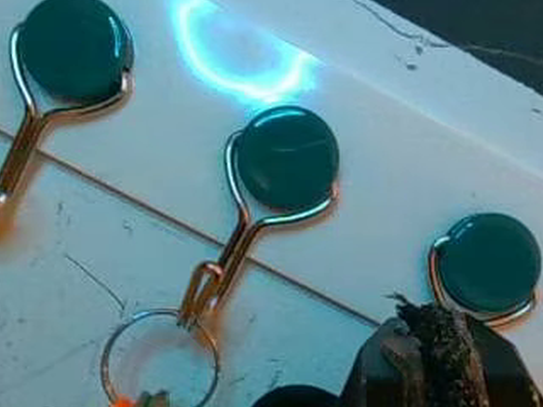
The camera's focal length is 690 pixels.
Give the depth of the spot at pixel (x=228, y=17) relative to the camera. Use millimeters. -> approximately 135 mm
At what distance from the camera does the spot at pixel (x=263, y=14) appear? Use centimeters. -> approximately 13.5 cm
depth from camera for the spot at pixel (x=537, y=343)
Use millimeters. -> approximately 128 mm
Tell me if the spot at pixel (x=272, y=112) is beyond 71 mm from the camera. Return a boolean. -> true
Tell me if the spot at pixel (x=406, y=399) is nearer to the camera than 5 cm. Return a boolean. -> false
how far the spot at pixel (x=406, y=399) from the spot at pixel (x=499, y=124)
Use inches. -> approximately 2.9 in
